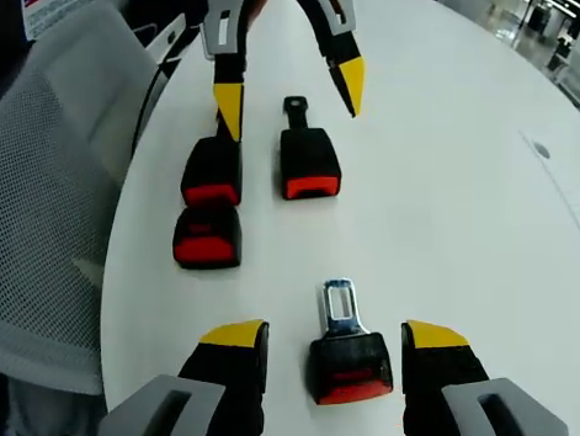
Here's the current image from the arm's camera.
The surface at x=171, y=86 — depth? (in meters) approximately 0.352 m
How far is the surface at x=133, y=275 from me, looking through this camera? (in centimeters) approximately 20.4 cm
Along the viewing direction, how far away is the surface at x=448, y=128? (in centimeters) approximately 30.4 cm
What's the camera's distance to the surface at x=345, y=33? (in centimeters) approximately 15.2 cm
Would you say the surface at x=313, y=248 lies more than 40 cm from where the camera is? no
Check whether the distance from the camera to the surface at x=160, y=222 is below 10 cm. no
